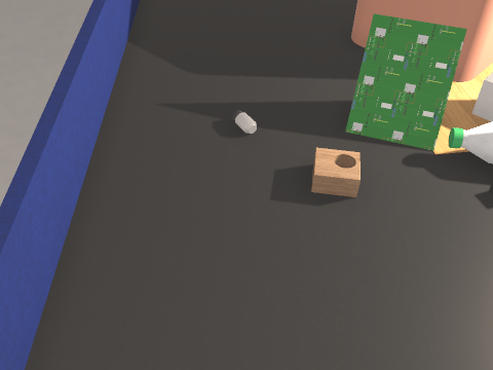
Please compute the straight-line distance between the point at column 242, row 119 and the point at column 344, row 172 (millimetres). 194
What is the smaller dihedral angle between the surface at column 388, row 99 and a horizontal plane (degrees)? 58
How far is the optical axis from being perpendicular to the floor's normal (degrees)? 42
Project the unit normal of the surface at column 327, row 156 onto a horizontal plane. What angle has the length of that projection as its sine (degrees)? 0
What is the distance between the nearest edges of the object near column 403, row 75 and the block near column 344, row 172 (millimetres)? 84
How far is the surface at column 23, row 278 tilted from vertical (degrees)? 0
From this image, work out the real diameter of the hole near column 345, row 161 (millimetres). 31
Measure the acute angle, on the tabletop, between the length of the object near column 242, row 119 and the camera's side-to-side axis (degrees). 57
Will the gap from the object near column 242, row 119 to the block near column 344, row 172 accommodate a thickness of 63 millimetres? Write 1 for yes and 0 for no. 1
